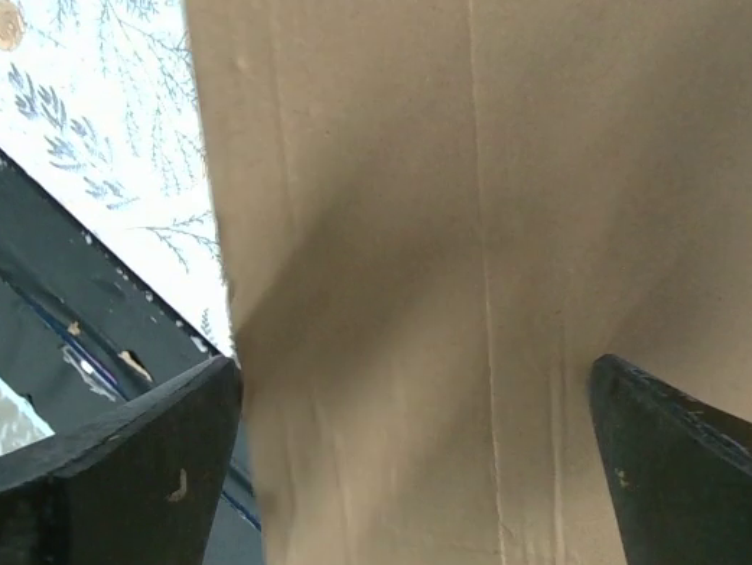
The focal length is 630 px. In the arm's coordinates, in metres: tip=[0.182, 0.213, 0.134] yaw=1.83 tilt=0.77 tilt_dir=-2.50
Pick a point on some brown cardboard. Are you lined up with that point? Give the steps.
Brown cardboard: pixel (608, 153)
Going straight down, the gripper lands at: (417, 364)
Offset right in the image ≈ 0.042 m
Offset up in the image ≈ 0.050 m
Image right, in the arm's axes = (cos(yaw), sin(yaw)) = (cos(1.83), sin(1.83)) = (-0.256, 0.967)
Image up, in the arm's axes = (-sin(yaw), cos(yaw)) = (-0.967, -0.256)
Move = offset right * image right + offset up * image up = 0.042 * (-0.256, 0.967) + 0.050 * (-0.967, -0.256) = (-0.059, 0.028) m
Target = tip + move = (0.182, 0.213) + (-0.059, 0.028) = (0.123, 0.241) m
Distance to move = sqrt((-0.059)^2 + 0.028^2) = 0.065 m
Lined up (within 0.02 m)? 0.065 >= 0.02, so no
